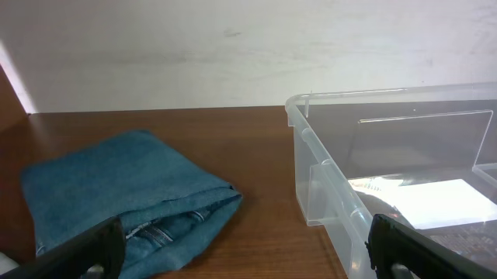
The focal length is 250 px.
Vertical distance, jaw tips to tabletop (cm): 17.1
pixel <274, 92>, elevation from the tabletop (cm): 3.7
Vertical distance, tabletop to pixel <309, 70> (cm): 8.8
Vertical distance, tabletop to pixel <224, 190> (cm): 4.1
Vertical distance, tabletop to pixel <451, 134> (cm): 6.9
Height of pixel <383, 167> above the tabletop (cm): 2.3
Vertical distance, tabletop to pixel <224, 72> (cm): 8.8
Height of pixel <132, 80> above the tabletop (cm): 7.6
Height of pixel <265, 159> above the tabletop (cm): 0.0
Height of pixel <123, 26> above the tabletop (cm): 19.7
